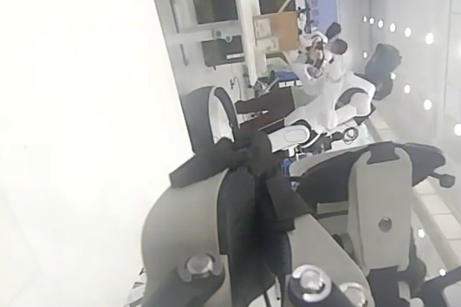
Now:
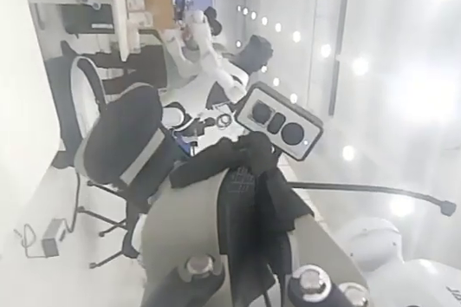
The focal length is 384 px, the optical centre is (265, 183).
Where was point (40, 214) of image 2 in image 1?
hidden
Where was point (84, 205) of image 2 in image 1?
hidden
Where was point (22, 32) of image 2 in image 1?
[161, 71]
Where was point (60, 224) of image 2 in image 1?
hidden
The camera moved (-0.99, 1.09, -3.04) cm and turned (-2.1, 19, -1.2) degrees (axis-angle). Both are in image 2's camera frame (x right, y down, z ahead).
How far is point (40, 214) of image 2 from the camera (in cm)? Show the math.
In image 1: hidden, so can't triangulate
Depth by eye ~ 230.8 cm
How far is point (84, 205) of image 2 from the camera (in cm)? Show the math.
In image 1: hidden, so can't triangulate
Depth by eye ~ 312.6 cm
